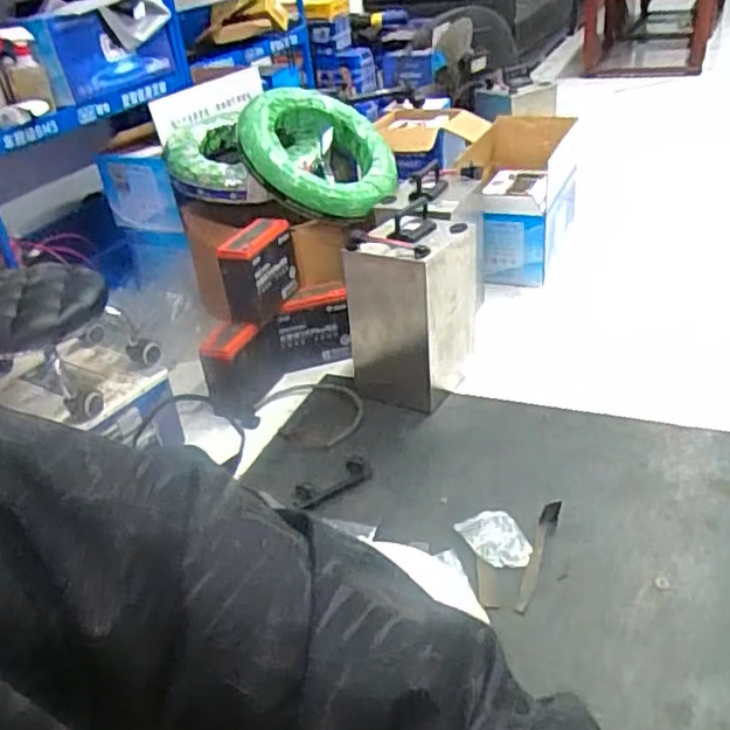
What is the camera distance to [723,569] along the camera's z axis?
105.4cm

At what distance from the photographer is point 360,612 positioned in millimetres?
329

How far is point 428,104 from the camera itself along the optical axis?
7.347 ft

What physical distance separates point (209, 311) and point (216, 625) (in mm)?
1626

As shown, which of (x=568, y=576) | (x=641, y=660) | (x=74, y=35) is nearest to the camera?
(x=641, y=660)

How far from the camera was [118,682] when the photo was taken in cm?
29.0

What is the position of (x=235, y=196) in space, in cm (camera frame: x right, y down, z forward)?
(-28.3, -36.8, 161.0)

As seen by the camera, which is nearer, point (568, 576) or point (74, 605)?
point (74, 605)

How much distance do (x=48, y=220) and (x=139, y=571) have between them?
2045 millimetres

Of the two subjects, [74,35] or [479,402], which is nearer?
[479,402]

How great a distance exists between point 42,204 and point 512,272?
1.329 metres

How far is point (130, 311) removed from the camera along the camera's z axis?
169.5cm

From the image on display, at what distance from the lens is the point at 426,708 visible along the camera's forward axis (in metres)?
0.311

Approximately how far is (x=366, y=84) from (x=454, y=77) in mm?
344

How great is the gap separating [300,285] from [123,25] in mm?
798

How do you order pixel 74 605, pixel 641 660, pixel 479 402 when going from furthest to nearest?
pixel 479 402 → pixel 641 660 → pixel 74 605

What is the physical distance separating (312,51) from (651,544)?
2.172 metres

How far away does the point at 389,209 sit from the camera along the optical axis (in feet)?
5.076

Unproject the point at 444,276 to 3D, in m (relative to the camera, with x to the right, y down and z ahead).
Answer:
(0.149, -0.167, 1.377)

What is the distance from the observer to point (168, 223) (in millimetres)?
1840

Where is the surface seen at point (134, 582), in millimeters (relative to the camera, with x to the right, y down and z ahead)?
(-91, 85, 290)

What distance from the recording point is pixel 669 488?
3.967 feet

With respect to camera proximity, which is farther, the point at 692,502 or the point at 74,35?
the point at 74,35
